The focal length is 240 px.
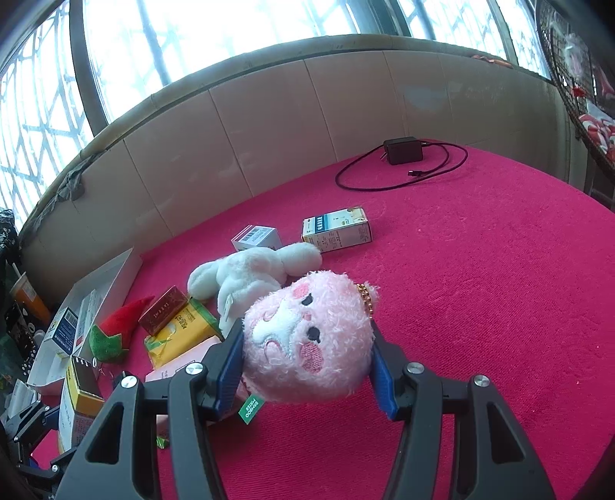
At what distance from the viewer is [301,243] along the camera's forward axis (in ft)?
0.710

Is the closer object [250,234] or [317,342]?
[317,342]

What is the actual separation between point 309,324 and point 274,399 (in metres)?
0.040

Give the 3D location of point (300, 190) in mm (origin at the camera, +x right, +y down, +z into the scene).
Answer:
(-6, -124, 414)

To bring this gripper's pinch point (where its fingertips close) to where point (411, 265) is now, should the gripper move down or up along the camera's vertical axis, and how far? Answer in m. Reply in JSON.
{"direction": "up", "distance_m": 0.031}

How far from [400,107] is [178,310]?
599 mm

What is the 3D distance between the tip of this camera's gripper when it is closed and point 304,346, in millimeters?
41

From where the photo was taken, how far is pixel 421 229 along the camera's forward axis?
0.227 metres

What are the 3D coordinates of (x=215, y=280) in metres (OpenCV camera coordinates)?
(-0.080, 0.019, 0.202)

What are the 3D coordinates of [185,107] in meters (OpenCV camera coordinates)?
(-0.226, -0.289, 0.338)

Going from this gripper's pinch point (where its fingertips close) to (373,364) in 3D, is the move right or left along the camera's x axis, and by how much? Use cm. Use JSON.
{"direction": "right", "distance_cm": 2.8}

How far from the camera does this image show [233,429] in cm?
12.4

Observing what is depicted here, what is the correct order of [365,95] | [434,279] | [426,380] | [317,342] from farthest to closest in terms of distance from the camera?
[365,95], [434,279], [317,342], [426,380]

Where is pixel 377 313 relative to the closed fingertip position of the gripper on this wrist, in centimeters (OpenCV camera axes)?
(5.4, 0.4, 3.9)

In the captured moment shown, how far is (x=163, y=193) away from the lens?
0.408m

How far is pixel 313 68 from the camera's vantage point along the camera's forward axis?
365mm

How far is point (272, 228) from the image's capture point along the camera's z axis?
0.836 feet

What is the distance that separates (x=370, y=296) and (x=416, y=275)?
0.315ft

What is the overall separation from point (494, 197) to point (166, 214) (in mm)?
571

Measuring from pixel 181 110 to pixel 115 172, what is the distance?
18.6 cm

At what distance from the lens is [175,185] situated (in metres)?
0.409

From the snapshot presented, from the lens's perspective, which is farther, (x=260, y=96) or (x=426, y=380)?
(x=260, y=96)

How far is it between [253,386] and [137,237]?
0.494 meters

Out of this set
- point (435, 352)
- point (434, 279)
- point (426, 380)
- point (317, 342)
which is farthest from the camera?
point (434, 279)

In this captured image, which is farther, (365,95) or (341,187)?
(365,95)

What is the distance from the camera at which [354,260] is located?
0.731 feet

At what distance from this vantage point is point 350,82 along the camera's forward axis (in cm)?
39.6
